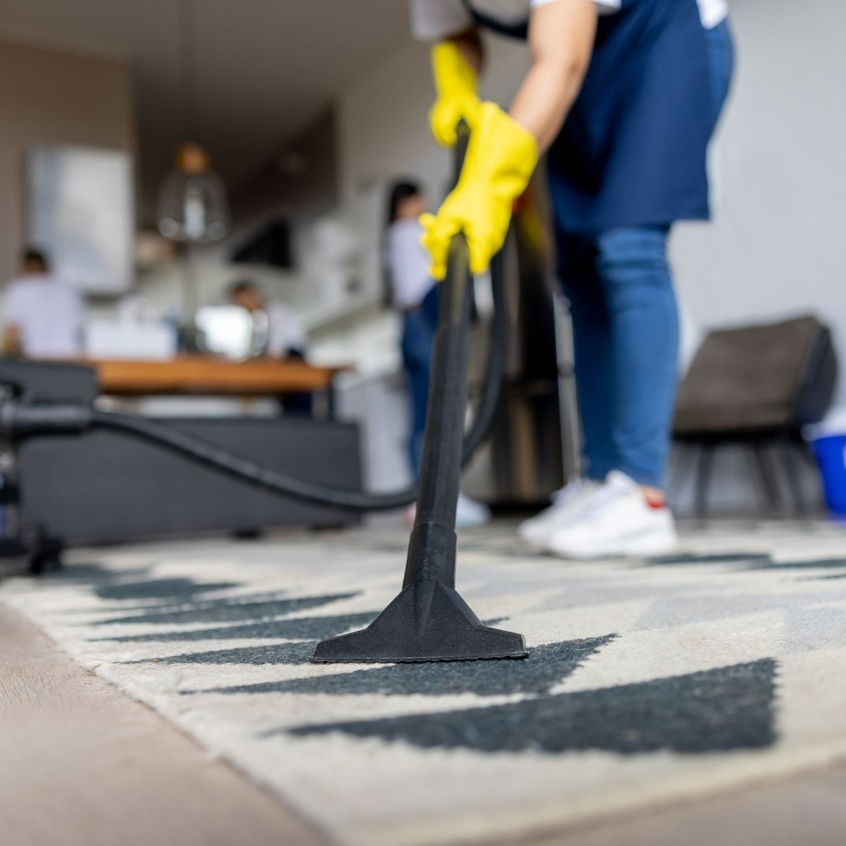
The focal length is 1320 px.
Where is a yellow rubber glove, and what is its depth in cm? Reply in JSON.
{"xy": [483, 191], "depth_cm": 193.3}
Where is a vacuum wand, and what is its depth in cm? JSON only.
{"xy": [434, 522], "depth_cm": 161.7}
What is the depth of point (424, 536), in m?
1.604
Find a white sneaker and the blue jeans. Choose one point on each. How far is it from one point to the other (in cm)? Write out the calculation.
White sneaker: at (616, 524), depth ≈ 230.4 cm
Blue jeans: at (629, 330), depth ≈ 243.6 cm
Offset across the image ≈ 35.1 cm
Depth offset = 243.6 - 230.4 = 13.2 cm
Total distance = sqrt(offset across the image^2 + depth offset^2) = sqrt(35.1^2 + 13.2^2) = 37.5 cm
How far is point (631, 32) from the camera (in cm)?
245.0
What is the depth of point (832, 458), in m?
3.510
